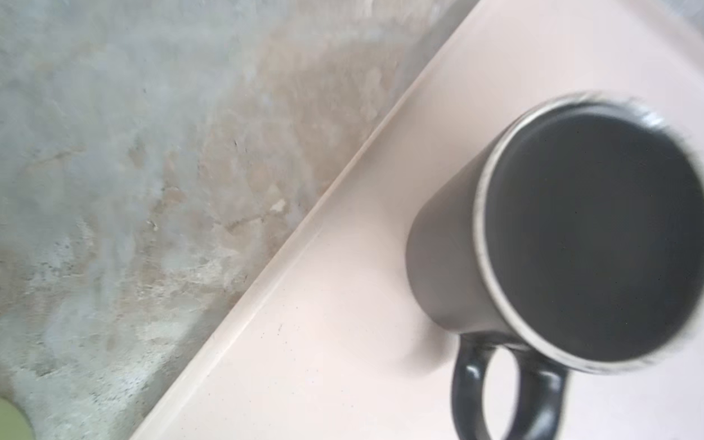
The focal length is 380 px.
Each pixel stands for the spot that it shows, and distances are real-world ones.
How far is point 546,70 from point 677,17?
95 millimetres

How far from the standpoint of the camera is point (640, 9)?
23.0 cm

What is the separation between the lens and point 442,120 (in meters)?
0.217

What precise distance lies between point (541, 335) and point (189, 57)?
21.7 cm

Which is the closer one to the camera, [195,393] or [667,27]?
[195,393]

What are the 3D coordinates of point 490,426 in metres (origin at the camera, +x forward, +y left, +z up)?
(0.192, -0.074, -0.103)

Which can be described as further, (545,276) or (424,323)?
(424,323)

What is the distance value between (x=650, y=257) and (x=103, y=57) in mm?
267

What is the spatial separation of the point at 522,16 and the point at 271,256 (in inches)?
7.70

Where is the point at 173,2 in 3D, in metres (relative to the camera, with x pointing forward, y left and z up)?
(0.224, 0.101, 0.113)

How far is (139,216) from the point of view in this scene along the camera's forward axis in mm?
204

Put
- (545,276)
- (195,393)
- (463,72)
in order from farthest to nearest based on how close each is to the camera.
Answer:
(463,72), (195,393), (545,276)

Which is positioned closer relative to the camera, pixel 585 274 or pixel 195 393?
pixel 585 274

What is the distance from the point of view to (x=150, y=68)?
0.713 ft

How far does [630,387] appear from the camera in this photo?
199 mm

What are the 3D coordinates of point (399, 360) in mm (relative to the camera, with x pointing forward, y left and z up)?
(195, -25, -71)

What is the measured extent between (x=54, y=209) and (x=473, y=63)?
0.241 metres

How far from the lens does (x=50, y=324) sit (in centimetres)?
19.3

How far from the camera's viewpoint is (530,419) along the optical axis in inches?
4.74

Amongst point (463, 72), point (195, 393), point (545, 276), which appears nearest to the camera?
point (545, 276)

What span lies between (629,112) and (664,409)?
17.5 cm

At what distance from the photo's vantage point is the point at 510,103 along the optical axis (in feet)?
0.724

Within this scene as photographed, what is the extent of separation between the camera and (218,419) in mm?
186
